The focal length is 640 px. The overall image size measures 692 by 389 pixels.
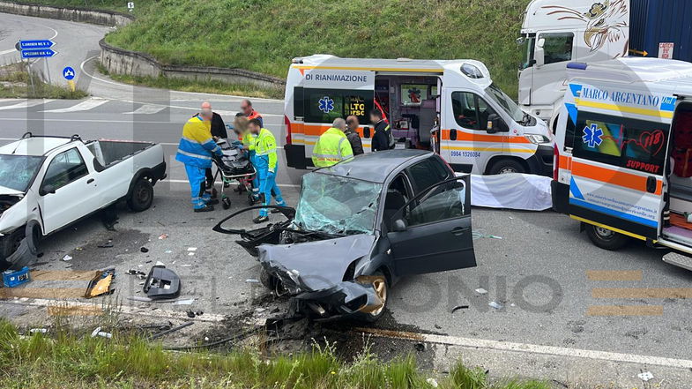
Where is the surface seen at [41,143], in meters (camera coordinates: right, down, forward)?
(-4.85, -0.82, 10.13)

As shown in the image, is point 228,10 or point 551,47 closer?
point 551,47

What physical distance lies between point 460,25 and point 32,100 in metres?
19.0

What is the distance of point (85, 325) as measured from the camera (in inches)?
272

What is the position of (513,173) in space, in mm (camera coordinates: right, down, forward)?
(2955, -373, 11211)

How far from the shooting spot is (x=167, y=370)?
19.4ft

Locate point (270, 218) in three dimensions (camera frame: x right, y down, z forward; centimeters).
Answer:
(-127, 40, 1062)

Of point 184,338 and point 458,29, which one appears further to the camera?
point 458,29

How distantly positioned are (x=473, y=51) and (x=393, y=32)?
449cm

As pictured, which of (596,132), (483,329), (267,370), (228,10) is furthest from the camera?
(228,10)

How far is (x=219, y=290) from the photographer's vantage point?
7996mm

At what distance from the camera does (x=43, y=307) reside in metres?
7.75

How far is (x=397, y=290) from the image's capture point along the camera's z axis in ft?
25.7

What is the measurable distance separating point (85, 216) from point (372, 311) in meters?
5.58

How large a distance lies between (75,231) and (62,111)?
615 inches

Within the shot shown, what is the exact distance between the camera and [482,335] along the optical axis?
6.72m

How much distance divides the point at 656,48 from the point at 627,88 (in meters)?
9.18

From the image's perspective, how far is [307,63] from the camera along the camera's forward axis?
12.2 meters

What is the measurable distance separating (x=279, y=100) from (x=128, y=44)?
18.8m

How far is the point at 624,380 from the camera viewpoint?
5.79m

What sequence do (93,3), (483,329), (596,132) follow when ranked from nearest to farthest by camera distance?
1. (483,329)
2. (596,132)
3. (93,3)

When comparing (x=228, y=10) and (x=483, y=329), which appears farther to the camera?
(x=228, y=10)

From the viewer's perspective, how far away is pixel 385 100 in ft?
40.9
